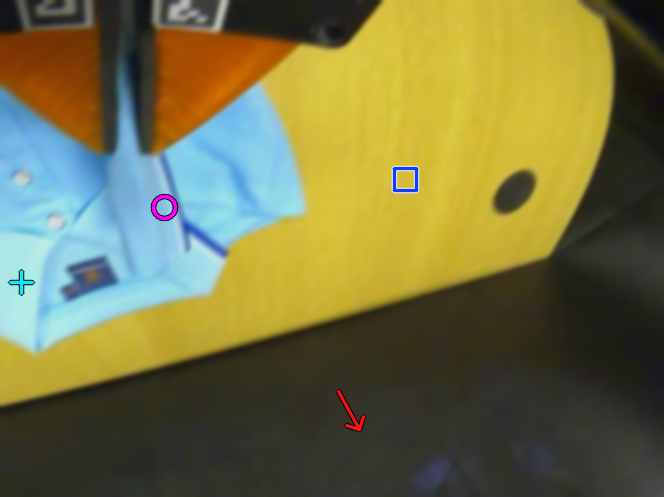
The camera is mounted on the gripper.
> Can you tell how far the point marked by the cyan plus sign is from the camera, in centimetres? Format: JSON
{"value_cm": 20.7}
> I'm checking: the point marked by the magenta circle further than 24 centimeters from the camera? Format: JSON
{"value": false}
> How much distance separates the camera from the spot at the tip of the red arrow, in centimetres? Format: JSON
{"value_cm": 33.7}
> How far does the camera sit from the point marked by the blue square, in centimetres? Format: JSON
{"value_cm": 31.2}
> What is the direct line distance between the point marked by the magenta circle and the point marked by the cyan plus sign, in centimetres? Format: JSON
{"value_cm": 13.4}
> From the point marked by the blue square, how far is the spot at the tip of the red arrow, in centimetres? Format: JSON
{"value_cm": 22.1}
